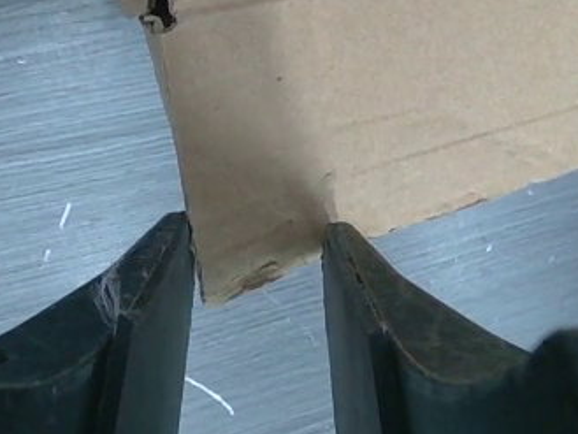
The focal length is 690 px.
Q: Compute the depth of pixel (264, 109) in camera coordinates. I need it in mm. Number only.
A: 131
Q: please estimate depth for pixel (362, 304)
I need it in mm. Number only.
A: 97
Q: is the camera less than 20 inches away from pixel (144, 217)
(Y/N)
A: Y.
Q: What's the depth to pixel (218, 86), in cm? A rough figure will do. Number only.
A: 13
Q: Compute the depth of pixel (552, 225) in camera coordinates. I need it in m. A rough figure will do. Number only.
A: 0.34
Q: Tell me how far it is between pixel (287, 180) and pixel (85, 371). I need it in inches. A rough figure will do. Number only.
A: 3
